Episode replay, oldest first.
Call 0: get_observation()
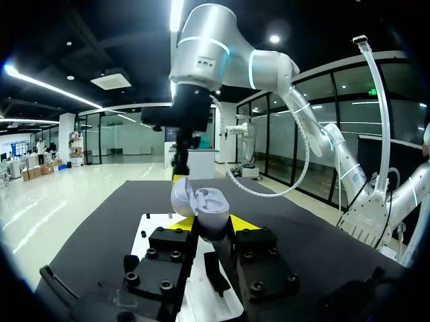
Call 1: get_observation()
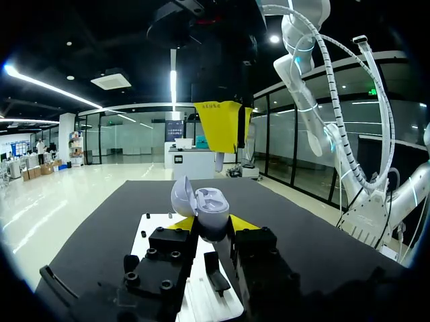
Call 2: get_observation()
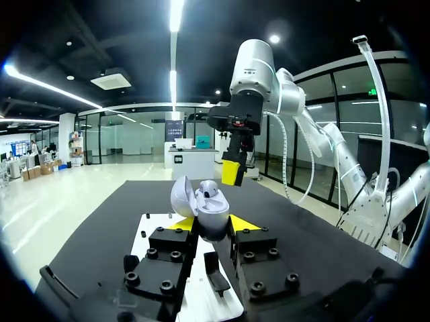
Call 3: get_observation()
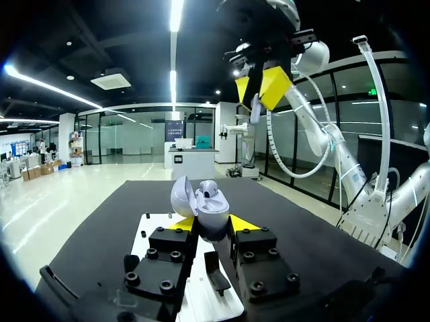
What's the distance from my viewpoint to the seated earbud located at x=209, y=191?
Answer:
0.12 meters
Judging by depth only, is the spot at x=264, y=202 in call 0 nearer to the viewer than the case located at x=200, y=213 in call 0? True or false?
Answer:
false
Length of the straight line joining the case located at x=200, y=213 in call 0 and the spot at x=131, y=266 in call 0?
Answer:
0.15 meters
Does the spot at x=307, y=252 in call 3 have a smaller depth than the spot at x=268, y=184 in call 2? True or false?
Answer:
true
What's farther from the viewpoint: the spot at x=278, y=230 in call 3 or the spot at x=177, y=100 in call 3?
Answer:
the spot at x=177, y=100 in call 3
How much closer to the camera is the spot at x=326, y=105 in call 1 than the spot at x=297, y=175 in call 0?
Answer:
0.63 meters
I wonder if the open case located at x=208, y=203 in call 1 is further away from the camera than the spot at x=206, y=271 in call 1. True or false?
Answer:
false
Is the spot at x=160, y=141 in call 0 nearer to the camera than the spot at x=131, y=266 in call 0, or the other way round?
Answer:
the spot at x=131, y=266 in call 0
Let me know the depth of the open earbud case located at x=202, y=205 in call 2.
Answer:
0.11 meters
